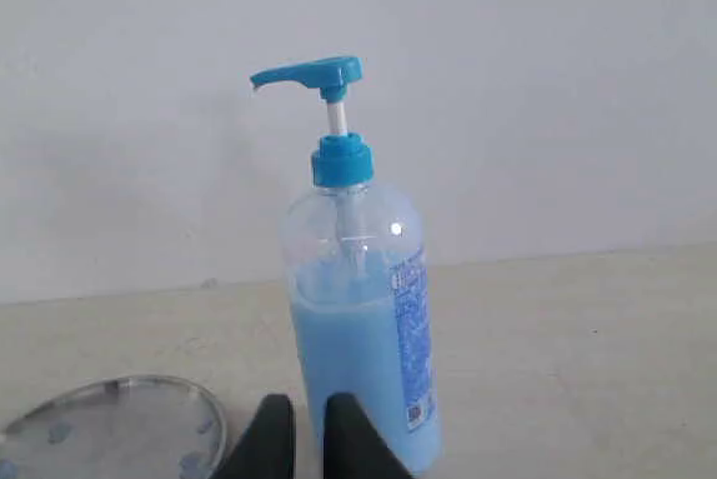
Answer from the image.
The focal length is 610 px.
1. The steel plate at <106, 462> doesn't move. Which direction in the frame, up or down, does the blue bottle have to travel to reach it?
down
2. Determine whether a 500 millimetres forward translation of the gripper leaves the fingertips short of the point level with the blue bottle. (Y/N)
N
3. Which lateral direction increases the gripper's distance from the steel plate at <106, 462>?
right
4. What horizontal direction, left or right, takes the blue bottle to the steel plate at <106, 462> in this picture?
left
